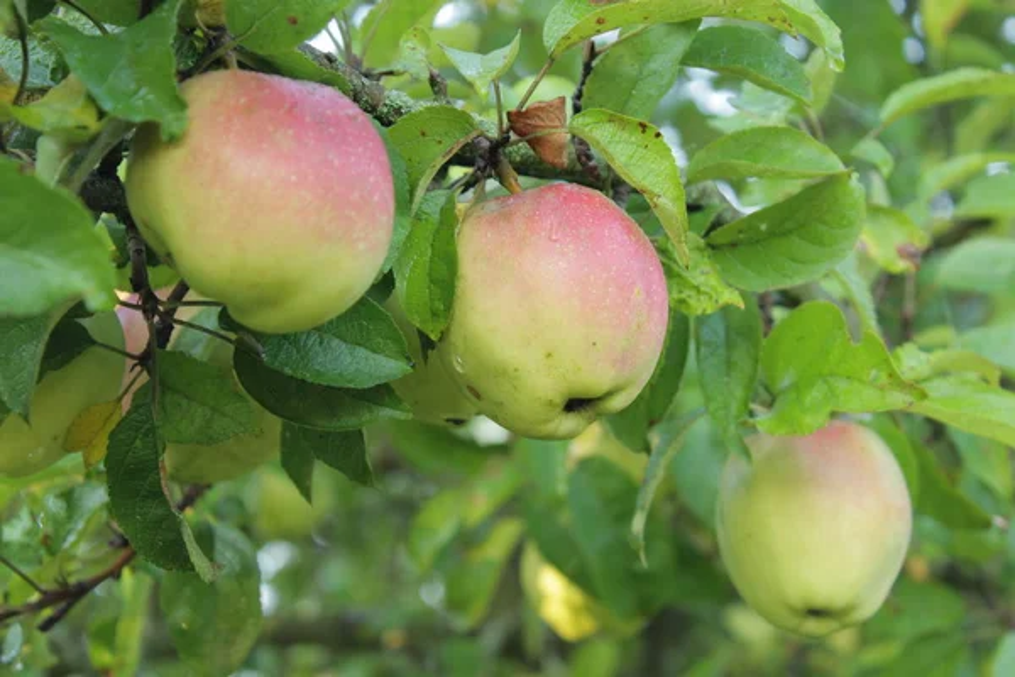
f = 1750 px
### what depth is the point at (63, 168) at
No need to be exact. Don't use digits.
forty-six centimetres

### Not the pixel distance, the real one: how far is the ripe apple seen at (266, 198) from the thin twig seen at (24, 56)? No need to be exact. Don't use digits.
eight centimetres

### how far away is the point at (804, 253) from the camera in this shot
No need to be exact. Don't use digits.
sixty centimetres

### Tell me which of the thin twig seen at (24, 56) and the yellow leaf seen at (93, 430) sits nearer to the lens.
the thin twig

